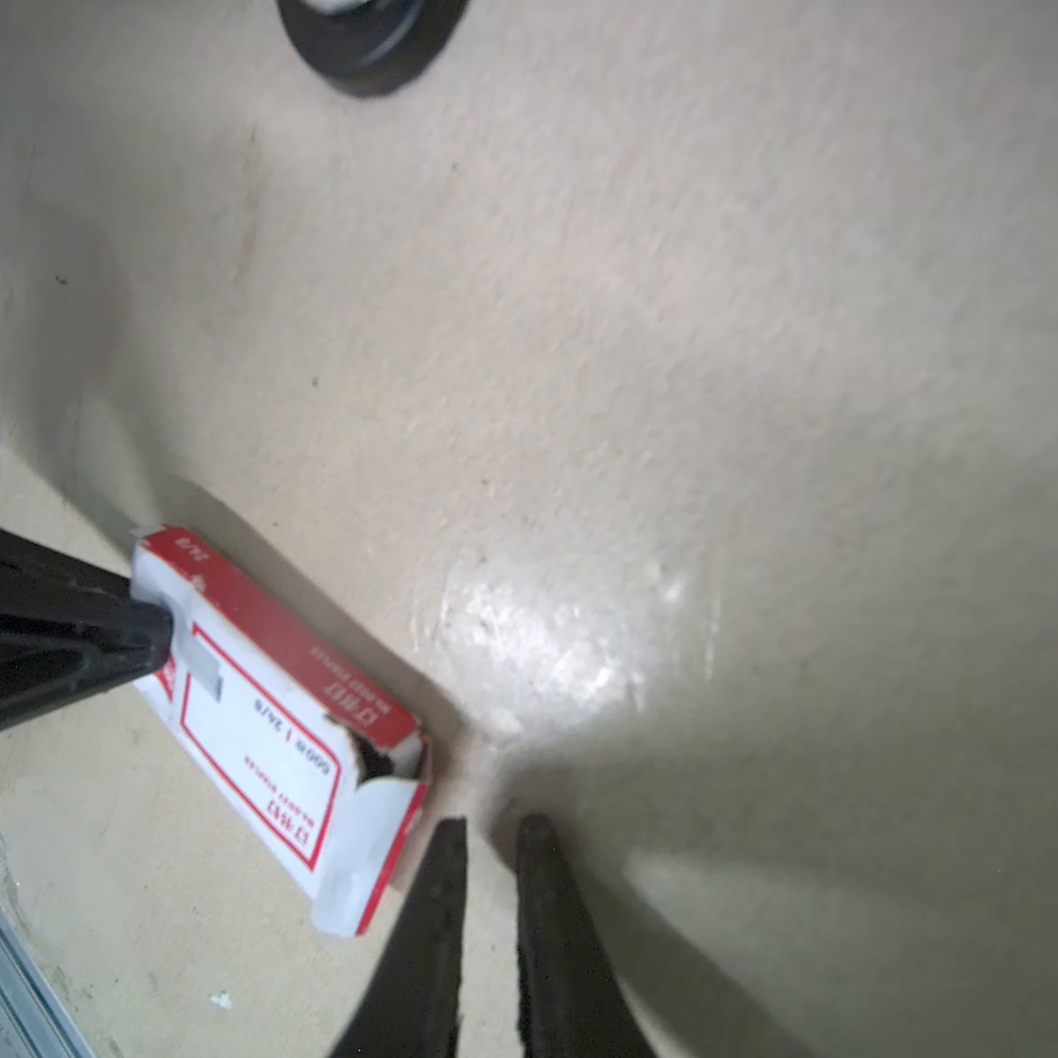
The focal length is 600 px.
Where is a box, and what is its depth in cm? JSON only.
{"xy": [301, 740], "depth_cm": 10.6}
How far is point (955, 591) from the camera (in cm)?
6.5
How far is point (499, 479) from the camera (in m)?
0.093
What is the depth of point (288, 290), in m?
0.112
